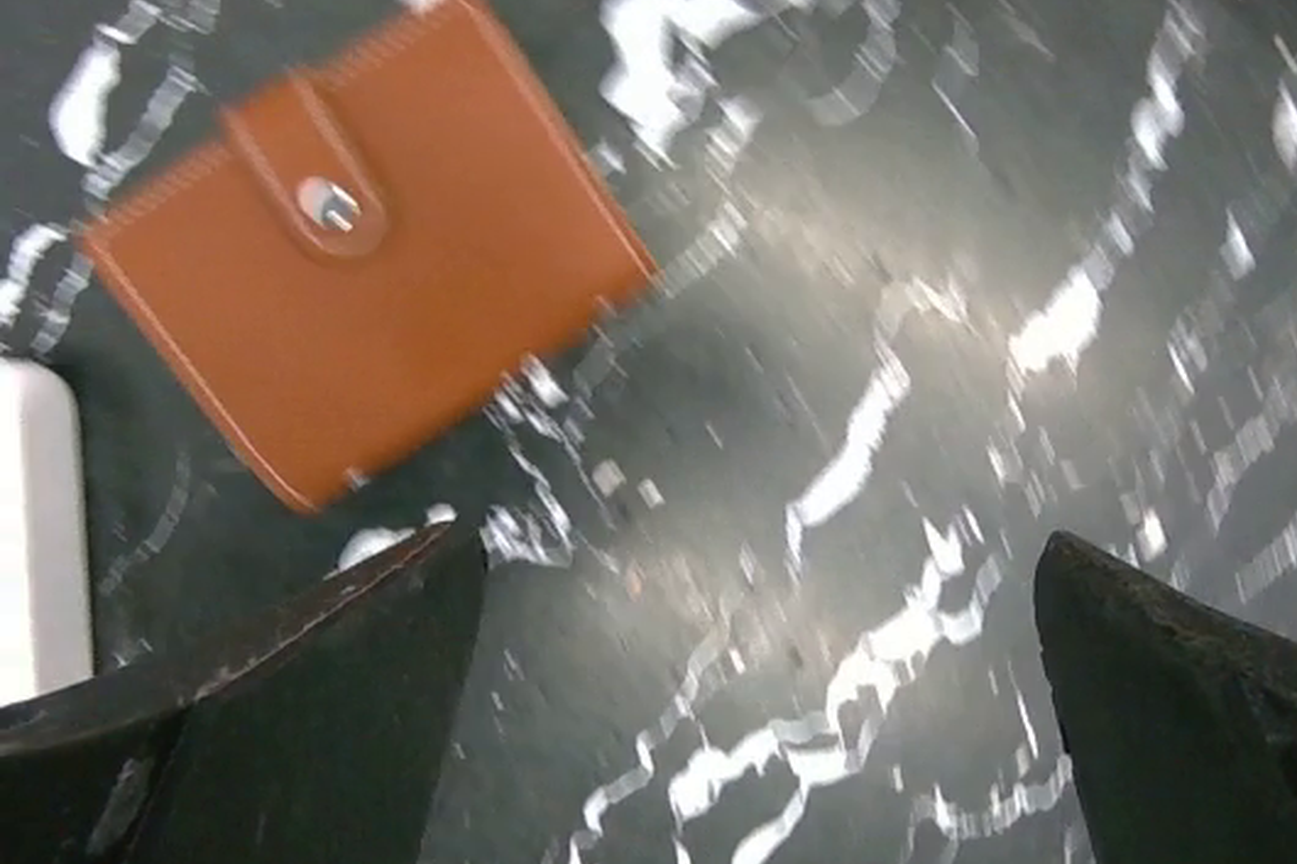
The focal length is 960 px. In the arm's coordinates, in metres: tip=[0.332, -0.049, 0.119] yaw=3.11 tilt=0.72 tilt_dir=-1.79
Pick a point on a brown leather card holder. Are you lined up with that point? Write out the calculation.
Brown leather card holder: at (395, 228)
Where the gripper would land if lowered straight down: (697, 439)
Offset right in the image ≈ -0.069 m
Offset up in the image ≈ 0.052 m
Image right, in the arm's axes = (cos(yaw), sin(yaw)) = (cos(3.11), sin(3.11)) = (-1.000, 0.032)
Image up, in the arm's axes = (-sin(yaw), cos(yaw)) = (-0.032, -1.000)
Move = offset right × image right + offset up × image up = -0.069 × (-1.000, 0.032) + 0.052 × (-0.032, -1.000) = (0.067, -0.054) m
Goal = tip + move = (0.332, -0.049) + (0.067, -0.054) = (0.399, -0.103) m
Length of the move = √(0.067² + (-0.054)²) = 0.086 m
Lined up (within 0.02 m)? 0.086 ≥ 0.02, so no
